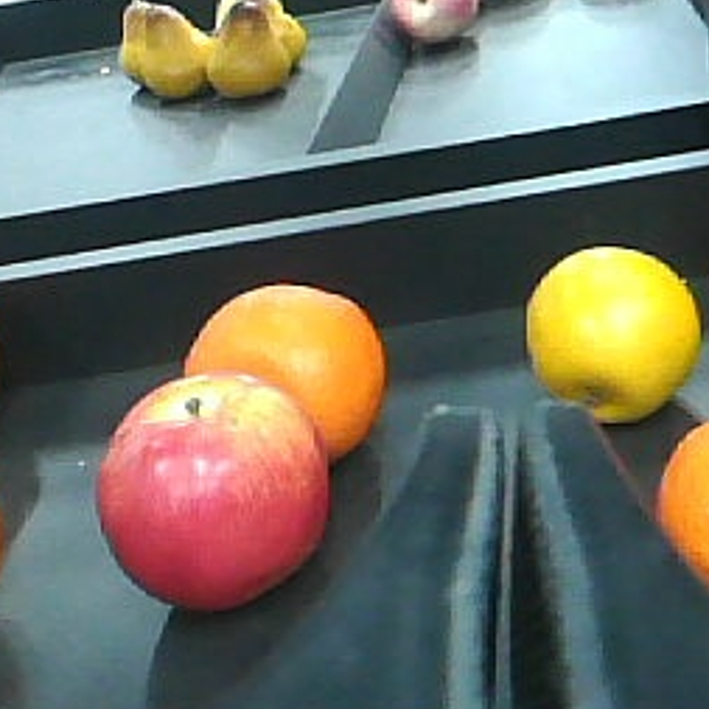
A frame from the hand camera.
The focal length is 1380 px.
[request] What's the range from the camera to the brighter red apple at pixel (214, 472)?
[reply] 22.0 inches
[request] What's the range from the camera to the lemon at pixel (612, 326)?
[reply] 25.4 inches
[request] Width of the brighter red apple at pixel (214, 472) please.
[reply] 3.7 inches
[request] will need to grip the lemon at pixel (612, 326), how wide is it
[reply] 3.2 inches
